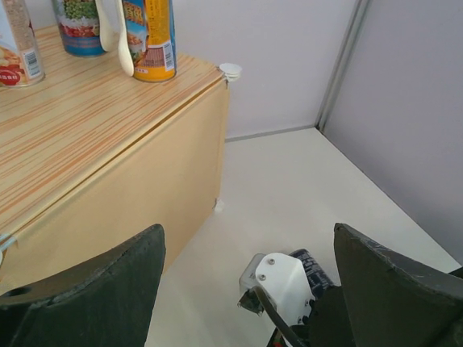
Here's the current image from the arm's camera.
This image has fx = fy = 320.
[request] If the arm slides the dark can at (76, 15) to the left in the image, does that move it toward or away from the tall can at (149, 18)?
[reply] Away from
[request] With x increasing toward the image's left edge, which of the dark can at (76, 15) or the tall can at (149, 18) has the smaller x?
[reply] The tall can
